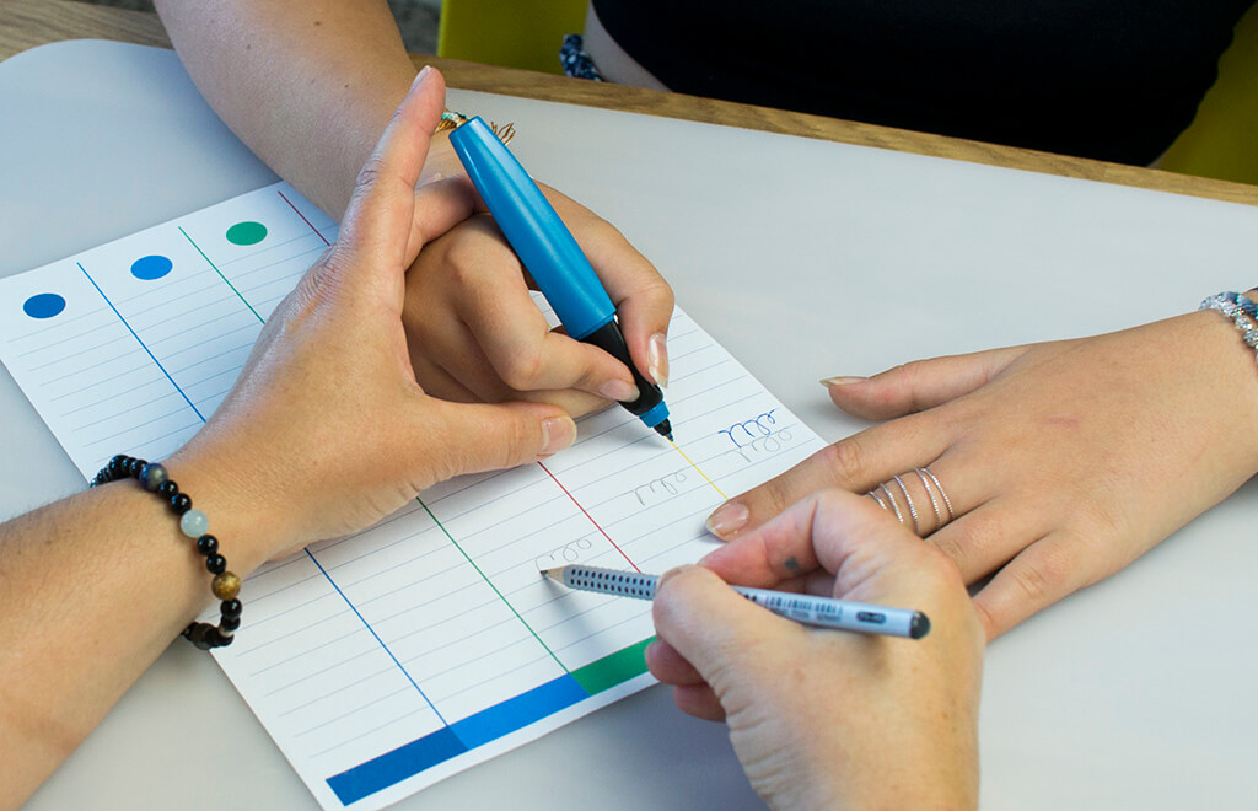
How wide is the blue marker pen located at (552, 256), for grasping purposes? 1.9 cm
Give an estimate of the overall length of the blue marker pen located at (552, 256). 12.8 cm
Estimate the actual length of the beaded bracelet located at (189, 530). 6.4 cm
